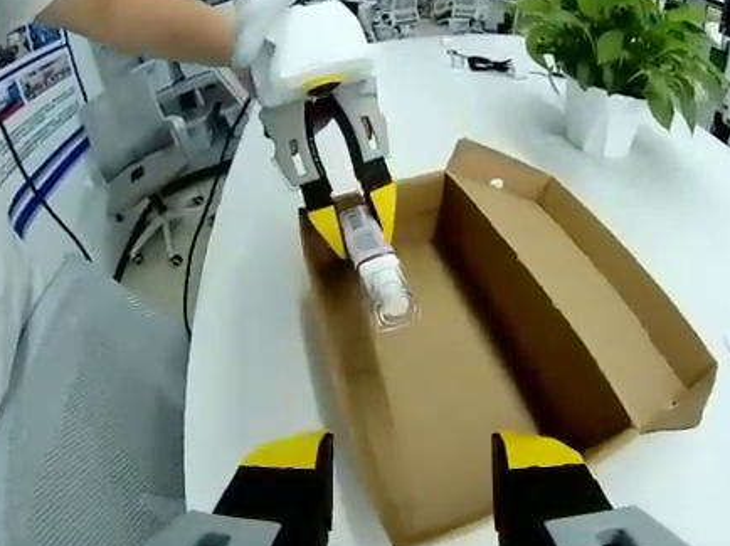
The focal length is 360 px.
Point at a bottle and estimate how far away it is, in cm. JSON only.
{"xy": [394, 306], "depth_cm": 20.9}
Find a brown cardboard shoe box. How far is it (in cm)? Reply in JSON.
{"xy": [542, 331], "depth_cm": 25.5}
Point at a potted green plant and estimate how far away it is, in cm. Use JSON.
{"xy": [633, 57], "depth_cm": 37.0}
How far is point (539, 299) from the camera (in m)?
0.252
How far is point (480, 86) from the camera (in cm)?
79.2
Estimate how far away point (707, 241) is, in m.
0.388
